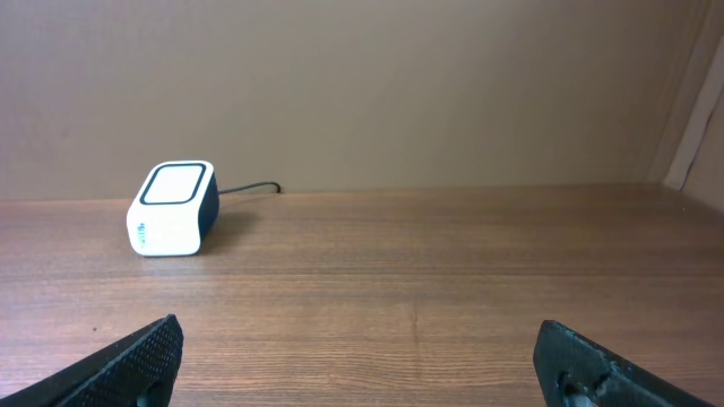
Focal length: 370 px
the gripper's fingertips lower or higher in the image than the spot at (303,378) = Higher.
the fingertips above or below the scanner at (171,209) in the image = Below.
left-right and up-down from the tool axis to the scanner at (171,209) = Left 23 cm and down 12 cm.
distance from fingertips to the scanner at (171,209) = 42 cm.
